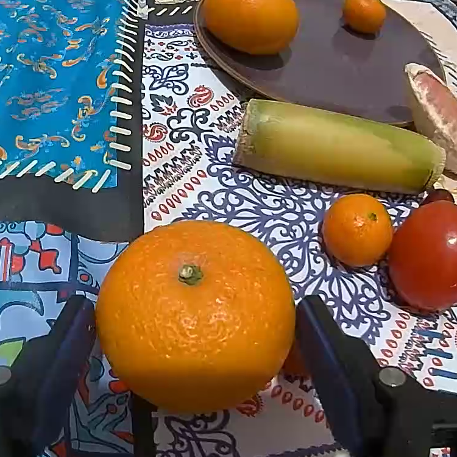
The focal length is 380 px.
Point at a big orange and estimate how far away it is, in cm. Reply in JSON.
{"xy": [196, 316], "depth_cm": 9.6}
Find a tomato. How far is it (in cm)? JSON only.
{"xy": [437, 254], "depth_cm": 12.9}
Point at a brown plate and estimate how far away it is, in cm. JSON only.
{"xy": [338, 68], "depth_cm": 24.2}
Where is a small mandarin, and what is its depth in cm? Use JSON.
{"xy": [357, 230], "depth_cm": 15.2}
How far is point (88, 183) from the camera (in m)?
0.182
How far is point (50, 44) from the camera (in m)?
0.236
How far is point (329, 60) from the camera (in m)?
0.247
